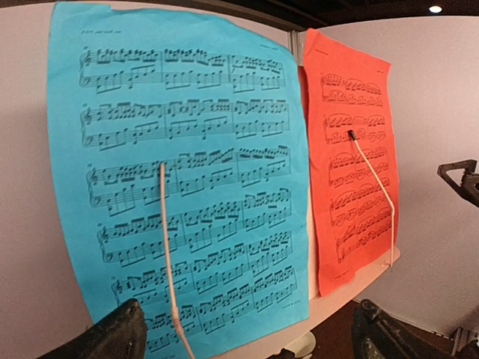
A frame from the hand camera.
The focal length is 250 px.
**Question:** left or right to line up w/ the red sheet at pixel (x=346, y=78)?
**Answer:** Looks like right.

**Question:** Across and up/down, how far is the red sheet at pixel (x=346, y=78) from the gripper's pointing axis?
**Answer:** To center the red sheet at pixel (x=346, y=78) on the tool axis, the gripper moves 11.7 centimetres right and 9.5 centimetres up.

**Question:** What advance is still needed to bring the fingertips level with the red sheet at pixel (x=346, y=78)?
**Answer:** 23.5 centimetres forward.

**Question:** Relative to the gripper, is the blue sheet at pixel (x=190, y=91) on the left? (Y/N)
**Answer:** Y

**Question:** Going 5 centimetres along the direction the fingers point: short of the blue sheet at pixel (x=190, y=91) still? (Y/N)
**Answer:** Y

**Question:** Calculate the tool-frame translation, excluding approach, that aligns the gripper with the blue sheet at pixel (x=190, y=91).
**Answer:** It's 4.2 centimetres left and 7.9 centimetres up in the gripper's frame.

